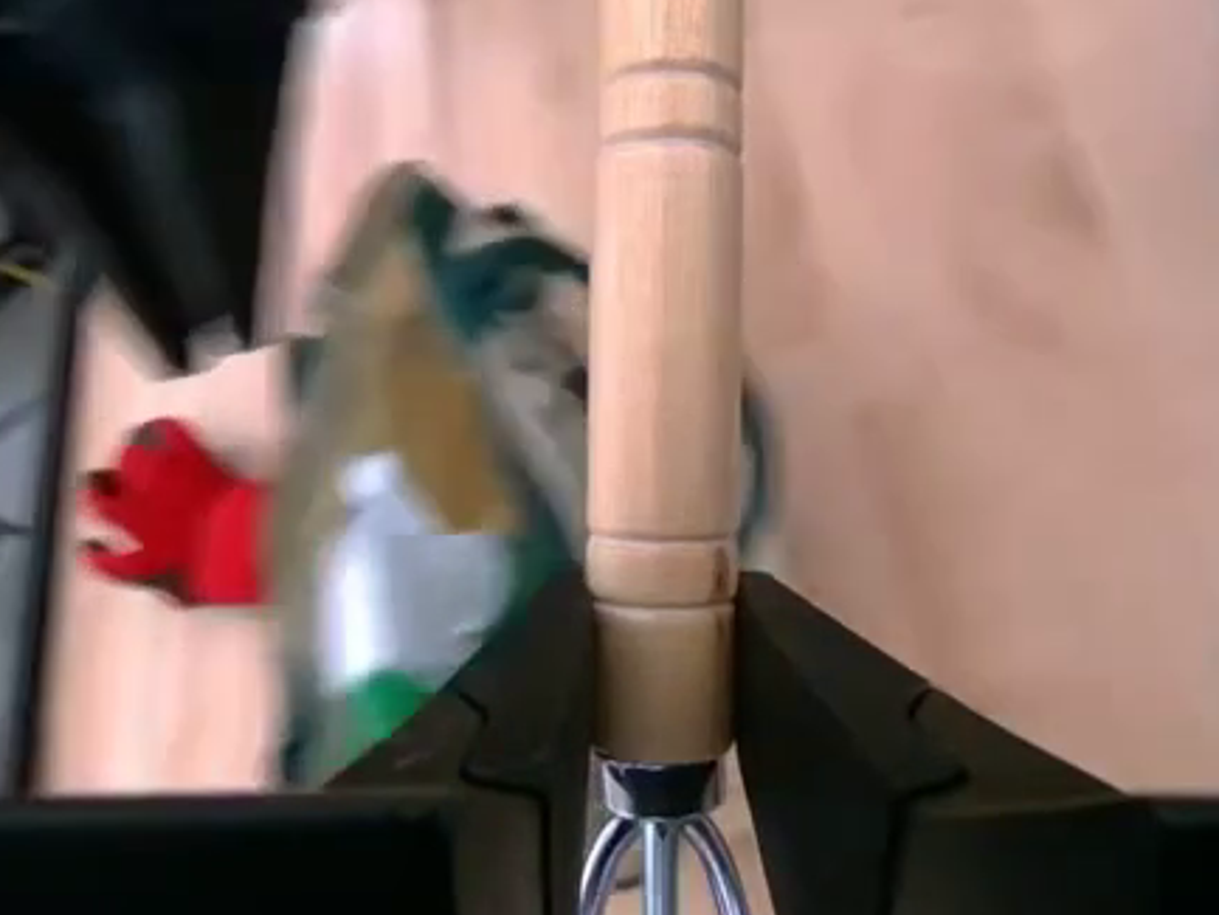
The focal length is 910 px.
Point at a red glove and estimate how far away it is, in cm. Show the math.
Pixel: (181, 502)
Opposite edges: (175, 420), (175, 598)
Apparent span = 598 - 420 = 178 px
True span: about 10.2 cm
Distance from the camera = focal length * true span / apparent span = 910 * 10.2 / 178 = 52.1 cm
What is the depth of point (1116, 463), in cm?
28.4
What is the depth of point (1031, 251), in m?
0.317
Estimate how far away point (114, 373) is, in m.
0.688
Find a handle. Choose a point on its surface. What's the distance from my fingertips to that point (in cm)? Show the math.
Where the fingertips would meet: pixel (663, 623), depth: about 11.0 cm
Handle: pixel (662, 556), depth: about 9.8 cm
Forward = object depth - fingertip depth = 9.8 - 11.0 = -1.2 cm
Right of the fingertips: about -0.1 cm
Down from the fingertips: about -0.9 cm
Distance = sqrt(forward^2 + right^2 + down^2) = sqrt((-1.2)^2 + (-0.1)^2 + (-0.9)^2) = 1.5 cm
